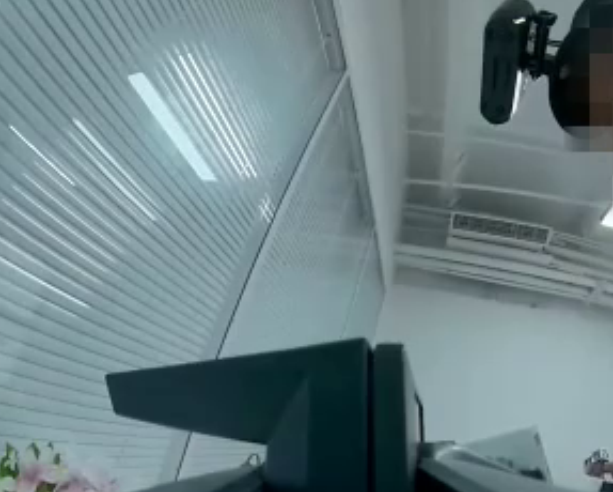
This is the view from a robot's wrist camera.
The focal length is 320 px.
Q1. is point x=443, y=88 further away than 3 metres from cam
Yes or no?
A1. No.

Q2. Q: distance between point x=458, y=35 and point x=95, y=103? Measure in m. Just the number.
A2. 2.15

Q3. Figure out whether point x=174, y=247 or point x=458, y=35 is nearer the camera.
A3. point x=174, y=247

Q4. the depth at point x=95, y=103? Measure in m. Just the number.
A4. 0.44

Q5. Estimate how far from the lens point x=368, y=37 is. Measure in m. Just the number.
A5. 1.39

Q6. Guess how far point x=488, y=302 is from the lens. Measure in m. Just the number.
A6. 2.92

